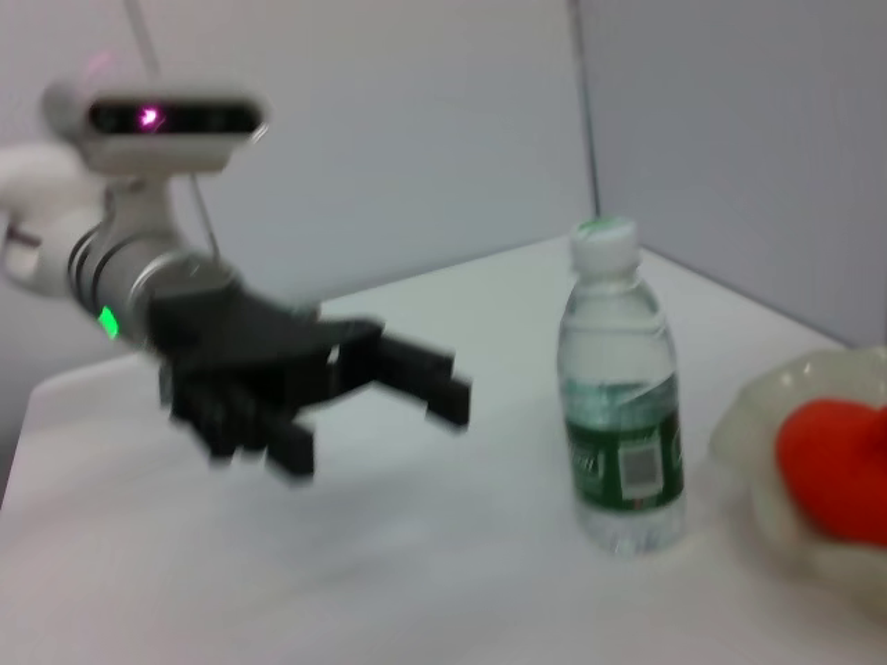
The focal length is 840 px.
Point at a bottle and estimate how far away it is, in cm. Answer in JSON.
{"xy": [621, 402], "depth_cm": 40.8}
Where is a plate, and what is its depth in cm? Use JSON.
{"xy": [753, 432], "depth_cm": 45.6}
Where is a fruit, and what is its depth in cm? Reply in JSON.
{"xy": [839, 466], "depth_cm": 41.2}
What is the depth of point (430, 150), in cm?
83.9
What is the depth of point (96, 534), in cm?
54.7
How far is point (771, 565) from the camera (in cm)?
42.8
